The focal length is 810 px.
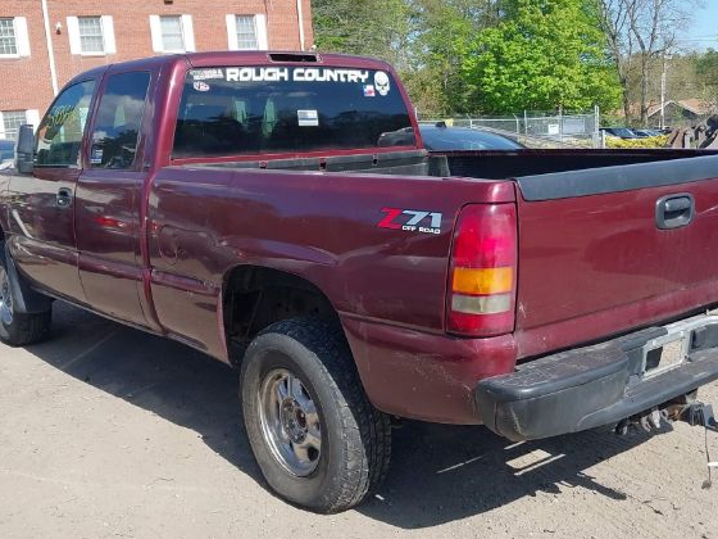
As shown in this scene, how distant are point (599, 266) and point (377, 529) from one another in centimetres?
152

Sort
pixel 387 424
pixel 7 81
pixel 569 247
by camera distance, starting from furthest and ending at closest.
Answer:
pixel 7 81
pixel 387 424
pixel 569 247

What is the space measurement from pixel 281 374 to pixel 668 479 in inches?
76.3

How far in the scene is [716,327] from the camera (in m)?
3.51

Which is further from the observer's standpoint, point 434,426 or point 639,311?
point 434,426

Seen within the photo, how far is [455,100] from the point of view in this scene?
172ft

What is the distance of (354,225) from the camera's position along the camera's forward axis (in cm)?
318

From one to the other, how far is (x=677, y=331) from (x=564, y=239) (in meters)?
0.77

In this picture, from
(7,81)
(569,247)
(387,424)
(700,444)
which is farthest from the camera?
(7,81)

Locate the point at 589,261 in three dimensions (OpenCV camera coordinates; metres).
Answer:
(0.87, -0.03, 3.07)

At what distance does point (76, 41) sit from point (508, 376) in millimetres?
31232

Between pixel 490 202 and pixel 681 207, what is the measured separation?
103 cm

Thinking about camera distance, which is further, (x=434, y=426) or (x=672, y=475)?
(x=434, y=426)

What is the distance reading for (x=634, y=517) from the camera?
11.8 ft

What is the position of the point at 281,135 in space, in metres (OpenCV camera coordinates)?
(-0.47, -0.81, 4.91)

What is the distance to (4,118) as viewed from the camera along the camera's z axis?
30.2 metres

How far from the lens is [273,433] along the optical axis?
393 centimetres

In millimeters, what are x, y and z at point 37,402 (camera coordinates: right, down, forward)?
(-2140, 884, 5330)

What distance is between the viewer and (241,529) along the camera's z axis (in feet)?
11.9

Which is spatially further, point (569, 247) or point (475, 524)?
point (475, 524)

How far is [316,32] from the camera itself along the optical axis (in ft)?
168

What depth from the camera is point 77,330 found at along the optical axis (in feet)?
23.1

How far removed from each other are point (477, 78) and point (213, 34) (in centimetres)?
2264
